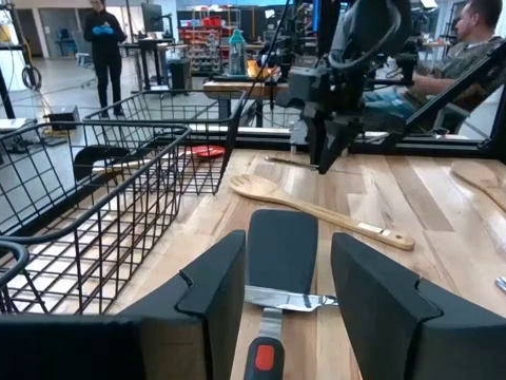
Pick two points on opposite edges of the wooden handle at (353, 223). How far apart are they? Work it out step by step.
True size ≈ 16.3 cm
Opposite edges: (287, 200), (413, 245)
Apparent size = √((413 − 287)² + (245 − 200)²) = 134 px
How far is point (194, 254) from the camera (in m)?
0.358
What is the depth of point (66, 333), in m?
0.035
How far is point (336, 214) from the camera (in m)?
0.412
